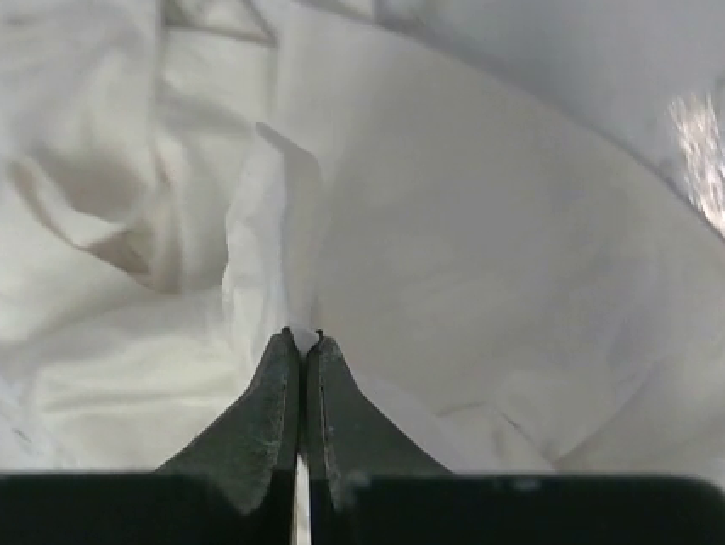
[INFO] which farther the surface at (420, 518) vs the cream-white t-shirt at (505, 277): The cream-white t-shirt at (505, 277)
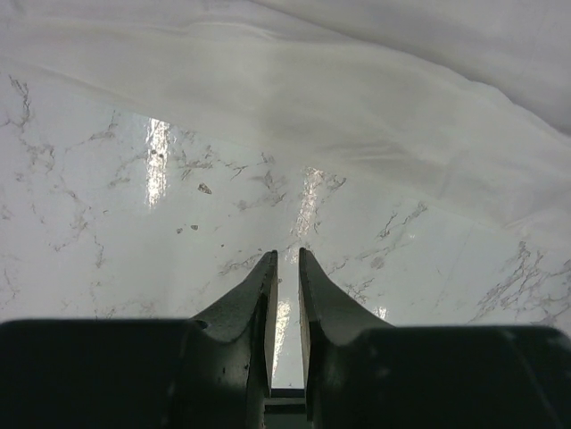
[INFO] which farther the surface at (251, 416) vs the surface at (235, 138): The surface at (235, 138)
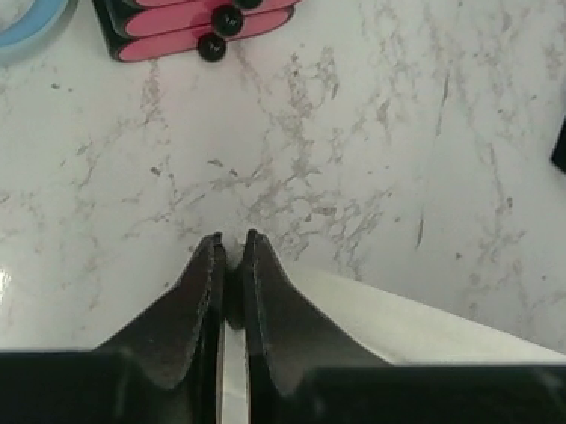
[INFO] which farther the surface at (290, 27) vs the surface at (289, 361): The surface at (290, 27)
